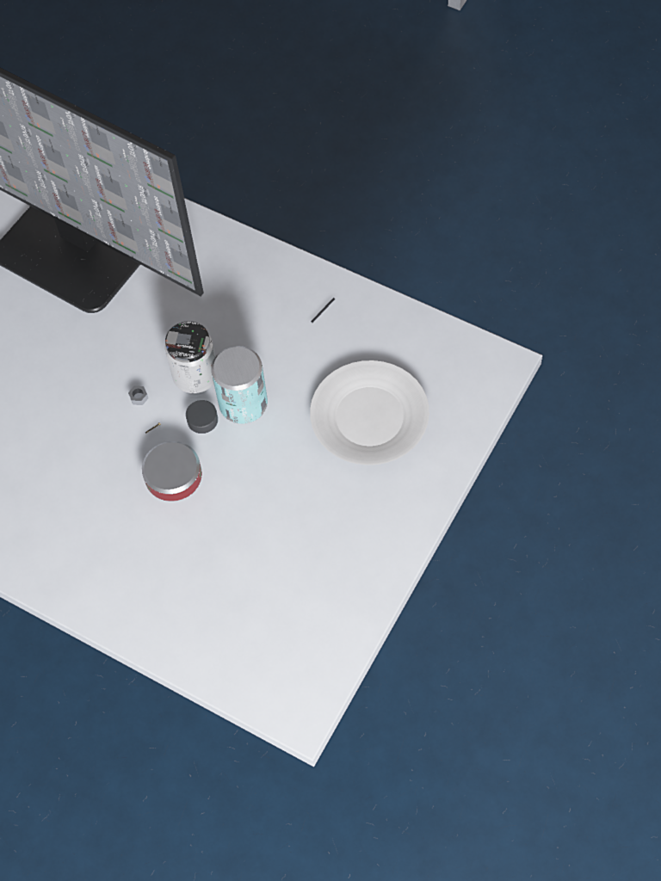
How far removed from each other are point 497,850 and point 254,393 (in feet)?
3.85

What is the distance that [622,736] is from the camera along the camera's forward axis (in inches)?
114.08

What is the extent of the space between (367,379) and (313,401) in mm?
90

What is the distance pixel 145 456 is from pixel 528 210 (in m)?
1.65

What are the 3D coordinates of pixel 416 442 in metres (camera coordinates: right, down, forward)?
(0.127, 0.003, 2.145)

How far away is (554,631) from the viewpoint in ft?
9.86

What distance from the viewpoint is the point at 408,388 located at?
219.3 cm

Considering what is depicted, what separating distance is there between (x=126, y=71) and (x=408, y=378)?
6.172ft

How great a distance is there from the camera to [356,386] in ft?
7.24

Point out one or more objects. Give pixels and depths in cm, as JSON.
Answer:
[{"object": "plate", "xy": [369, 412], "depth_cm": 218.7}, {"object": "jar", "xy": [190, 356], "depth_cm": 212.7}]

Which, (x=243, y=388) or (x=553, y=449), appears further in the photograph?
(x=553, y=449)

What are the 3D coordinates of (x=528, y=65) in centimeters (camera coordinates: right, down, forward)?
(50.2, -94.8, 370.7)

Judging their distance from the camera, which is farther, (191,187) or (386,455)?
(191,187)

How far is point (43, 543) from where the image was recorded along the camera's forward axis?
2.11 meters

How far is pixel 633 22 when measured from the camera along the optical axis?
376.0 cm

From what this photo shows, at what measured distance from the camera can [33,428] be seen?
2201 millimetres

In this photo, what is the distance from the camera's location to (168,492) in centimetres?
210.6
